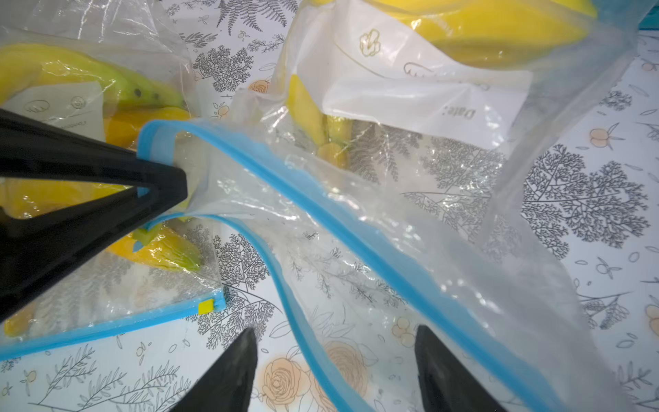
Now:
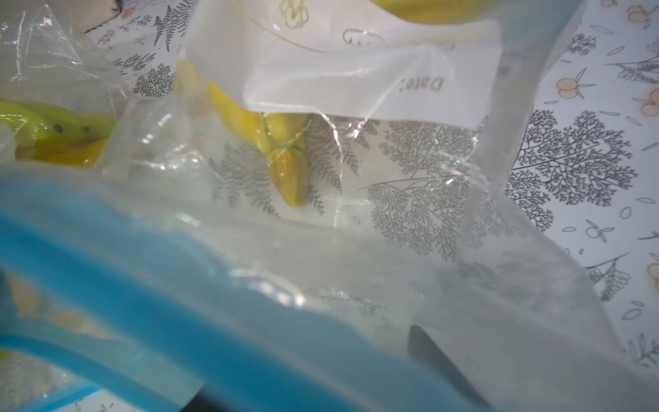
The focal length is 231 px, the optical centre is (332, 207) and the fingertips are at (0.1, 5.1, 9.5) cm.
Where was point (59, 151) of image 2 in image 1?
[127, 111]
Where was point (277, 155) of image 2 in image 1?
[328, 150]
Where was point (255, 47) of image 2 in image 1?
[336, 67]
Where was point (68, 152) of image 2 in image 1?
[133, 113]
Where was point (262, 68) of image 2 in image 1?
[340, 83]
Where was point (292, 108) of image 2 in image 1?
[356, 116]
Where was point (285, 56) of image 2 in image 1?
[358, 77]
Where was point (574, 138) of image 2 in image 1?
[598, 184]
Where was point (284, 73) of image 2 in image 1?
[356, 90]
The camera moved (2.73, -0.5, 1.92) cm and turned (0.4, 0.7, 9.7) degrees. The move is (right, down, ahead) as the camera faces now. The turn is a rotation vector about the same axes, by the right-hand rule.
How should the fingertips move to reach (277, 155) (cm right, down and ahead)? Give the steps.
Same point in image 1: (328, 150)
Lens distortion: small
Corrected for the turn = (328, 150) rotated by (-0.4, -0.7, -9.7) degrees = (316, 153)
Parallax in x = 316 - 277 = 39 px
Pixels from centre = 316 - 332 = -16 px
Depth = (focal length × move right - pixels from centre × move ahead) / parallax = (231 × 2.73 - (-16) × 1.92) / 39 = (630.63 - (-30.72)) / 39 = 661.35 / 39 = 17.0 cm
Right of the camera ≈ -4.1 cm
Down from the camera ≈ -3.6 cm
Offset = (right, down, depth) - fingertips = (-4.1, -3.6, 17.0) - (0.1, 5.1, 9.5) = (-4.2, -8.7, 7.5) cm
Would closing now pinch that exact spot? no
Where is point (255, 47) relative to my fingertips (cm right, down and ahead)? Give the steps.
Same point in image 1: (336, 67)
Lens distortion: small
Corrected for the turn = (336, 67) rotated by (-0.4, -0.7, -9.7) degrees = (310, 71)
Parallax in x = 310 - 255 = 55 px
Pixels from centre = 310 - 332 = -22 px
Depth = (focal length × move right - pixels from centre × move ahead) / parallax = (231 × 2.73 - (-22) × 1.92) / 55 = (630.63 - (-42.24)) / 55 = 672.87 / 55 = 12.2 cm
Right of the camera ≈ -4.1 cm
Down from the camera ≈ -7.9 cm
Offset = (right, down, depth) - fingertips = (-4.1, -7.9, 12.2) - (0.1, 5.1, 9.5) = (-4.2, -13.0, 2.7) cm
Would closing now pinch that exact spot? no
